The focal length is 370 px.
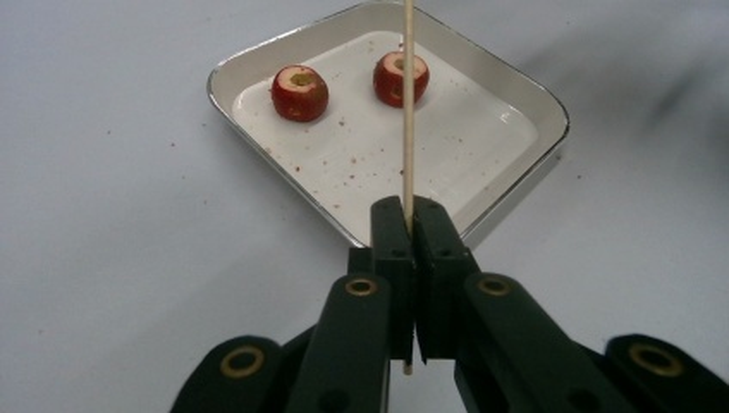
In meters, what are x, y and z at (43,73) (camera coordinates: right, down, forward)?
(-0.174, -0.073, 0.201)

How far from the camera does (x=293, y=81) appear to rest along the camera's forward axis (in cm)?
19.5

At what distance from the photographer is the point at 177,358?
131mm

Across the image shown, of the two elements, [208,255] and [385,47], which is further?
[385,47]

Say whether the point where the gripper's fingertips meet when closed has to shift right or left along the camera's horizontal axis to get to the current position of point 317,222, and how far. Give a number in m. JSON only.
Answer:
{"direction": "left", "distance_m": 0.031}

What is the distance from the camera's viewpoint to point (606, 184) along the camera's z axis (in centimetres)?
20.0

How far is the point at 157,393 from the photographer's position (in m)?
0.124

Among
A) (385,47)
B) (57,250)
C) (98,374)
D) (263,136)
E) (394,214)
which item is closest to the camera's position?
(394,214)

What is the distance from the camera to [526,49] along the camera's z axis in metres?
0.267

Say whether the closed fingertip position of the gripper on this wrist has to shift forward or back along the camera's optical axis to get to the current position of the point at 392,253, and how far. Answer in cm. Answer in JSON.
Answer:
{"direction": "back", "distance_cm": 3.9}

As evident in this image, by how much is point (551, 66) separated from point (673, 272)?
0.155 meters

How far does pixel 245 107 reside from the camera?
0.199m

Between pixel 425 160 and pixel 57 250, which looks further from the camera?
pixel 425 160

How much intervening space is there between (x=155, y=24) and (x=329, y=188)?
16.9cm

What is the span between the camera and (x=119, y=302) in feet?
0.457

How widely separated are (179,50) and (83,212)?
0.117m

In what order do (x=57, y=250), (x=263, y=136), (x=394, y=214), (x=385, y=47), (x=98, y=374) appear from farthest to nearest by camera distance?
(x=385, y=47) > (x=263, y=136) > (x=57, y=250) > (x=98, y=374) > (x=394, y=214)

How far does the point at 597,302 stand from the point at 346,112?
5.95 inches

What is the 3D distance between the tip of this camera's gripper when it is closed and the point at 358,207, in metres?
0.060

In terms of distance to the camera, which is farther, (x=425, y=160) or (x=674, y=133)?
(x=674, y=133)

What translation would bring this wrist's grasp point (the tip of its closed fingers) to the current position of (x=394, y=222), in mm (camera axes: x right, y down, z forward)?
(-3, -4, -28)

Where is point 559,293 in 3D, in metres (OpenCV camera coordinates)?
(0.084, 0.038, 0.161)

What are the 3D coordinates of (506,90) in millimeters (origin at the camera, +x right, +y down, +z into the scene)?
(85, -70, 223)

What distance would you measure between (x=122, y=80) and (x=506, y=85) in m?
0.219

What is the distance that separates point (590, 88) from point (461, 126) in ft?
0.363

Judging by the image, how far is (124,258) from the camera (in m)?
0.149

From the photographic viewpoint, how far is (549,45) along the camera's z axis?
27.3 cm
